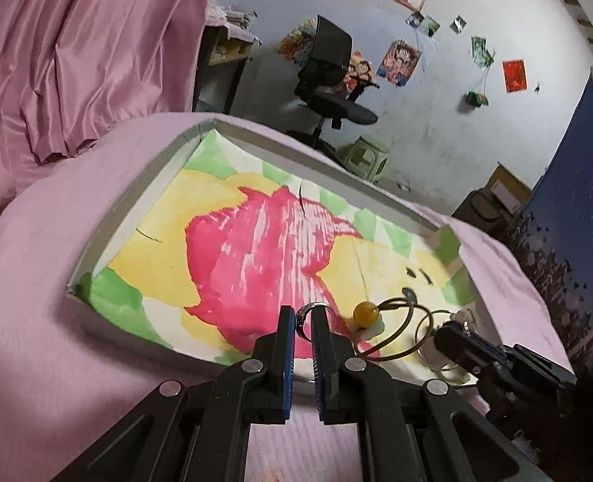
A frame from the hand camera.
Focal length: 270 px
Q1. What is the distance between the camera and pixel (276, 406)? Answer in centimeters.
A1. 6.2cm

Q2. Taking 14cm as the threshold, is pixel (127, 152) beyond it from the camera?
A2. yes

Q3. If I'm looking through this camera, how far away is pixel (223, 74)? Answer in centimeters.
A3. 158.0cm

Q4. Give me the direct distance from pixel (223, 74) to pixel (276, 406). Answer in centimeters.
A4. 202.2cm

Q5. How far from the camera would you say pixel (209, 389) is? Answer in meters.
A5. 0.069m

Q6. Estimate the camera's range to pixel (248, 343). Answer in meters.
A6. 0.136m

